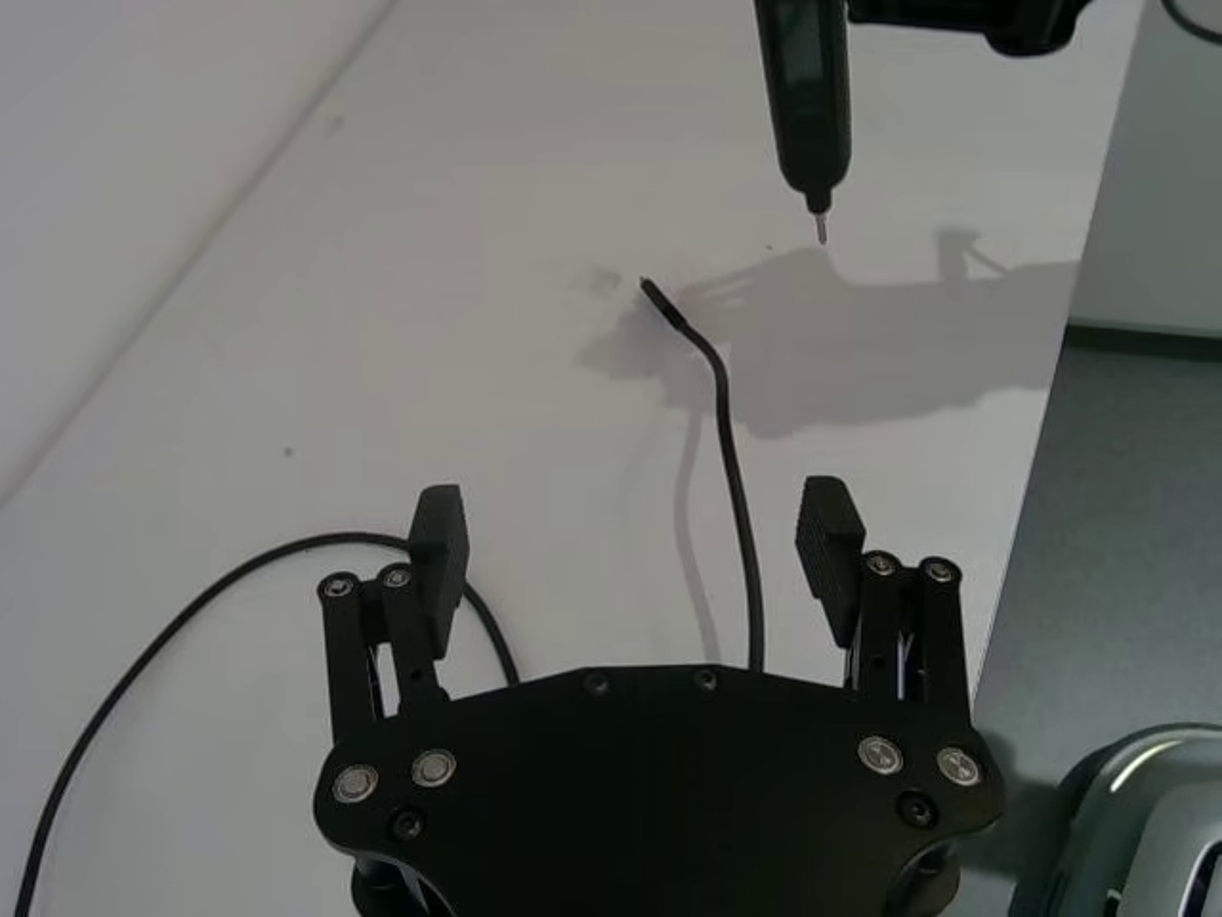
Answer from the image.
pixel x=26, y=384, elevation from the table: 3.0 cm
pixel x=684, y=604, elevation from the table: 0.0 cm
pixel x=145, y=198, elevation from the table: 4.5 cm
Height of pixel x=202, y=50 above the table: 7.6 cm
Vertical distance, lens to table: 27.0 cm
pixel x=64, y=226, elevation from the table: 6.9 cm
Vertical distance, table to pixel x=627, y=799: 18.3 cm
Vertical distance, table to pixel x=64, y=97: 11.1 cm
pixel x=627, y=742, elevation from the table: 17.9 cm
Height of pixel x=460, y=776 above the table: 18.7 cm
